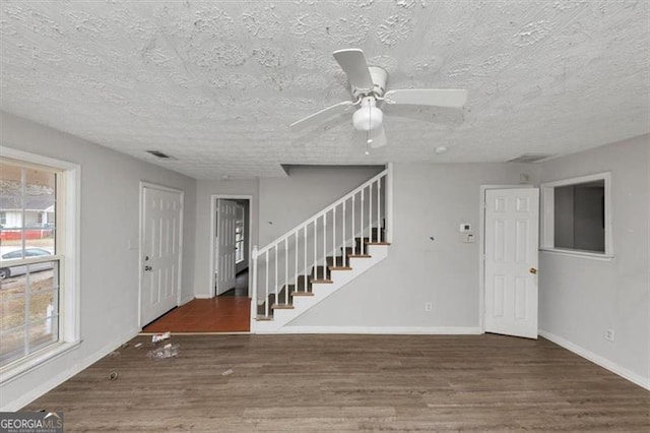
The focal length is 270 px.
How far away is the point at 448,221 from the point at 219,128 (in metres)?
3.04

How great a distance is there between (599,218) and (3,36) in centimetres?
587

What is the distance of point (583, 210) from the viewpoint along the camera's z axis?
374 cm

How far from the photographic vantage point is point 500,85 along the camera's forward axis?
1562 mm

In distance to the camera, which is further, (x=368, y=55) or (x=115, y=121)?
(x=115, y=121)

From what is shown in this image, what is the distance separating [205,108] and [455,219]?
3.27 meters

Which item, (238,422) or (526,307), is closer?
(238,422)

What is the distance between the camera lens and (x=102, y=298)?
290 centimetres

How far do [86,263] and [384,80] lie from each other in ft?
10.6

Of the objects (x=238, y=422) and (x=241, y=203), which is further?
(x=241, y=203)

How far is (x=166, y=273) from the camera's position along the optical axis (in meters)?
4.17

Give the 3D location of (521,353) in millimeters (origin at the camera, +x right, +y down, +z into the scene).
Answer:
(2265, 1574, 3088)

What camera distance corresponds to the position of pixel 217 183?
16.6 feet

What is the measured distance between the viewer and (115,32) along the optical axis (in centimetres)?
113

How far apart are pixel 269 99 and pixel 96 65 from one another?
0.88 m

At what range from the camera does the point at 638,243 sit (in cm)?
256

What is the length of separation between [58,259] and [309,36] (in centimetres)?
297

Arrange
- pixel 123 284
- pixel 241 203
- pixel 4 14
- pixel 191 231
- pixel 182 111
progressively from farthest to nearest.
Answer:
pixel 241 203 > pixel 191 231 > pixel 123 284 > pixel 182 111 > pixel 4 14

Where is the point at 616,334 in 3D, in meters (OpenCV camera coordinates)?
(2.94, 1.19, 2.70)

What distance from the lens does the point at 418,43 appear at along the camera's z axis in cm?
119

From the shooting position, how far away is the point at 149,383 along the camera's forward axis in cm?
247

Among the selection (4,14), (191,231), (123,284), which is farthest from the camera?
(191,231)

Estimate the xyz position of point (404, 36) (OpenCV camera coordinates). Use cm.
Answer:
(34, -77, 115)
